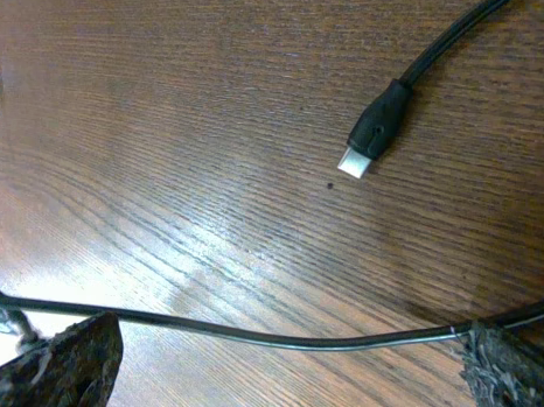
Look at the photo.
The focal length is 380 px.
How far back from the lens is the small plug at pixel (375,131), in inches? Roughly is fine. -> Around 4in.
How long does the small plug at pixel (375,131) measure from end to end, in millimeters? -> Around 29mm.
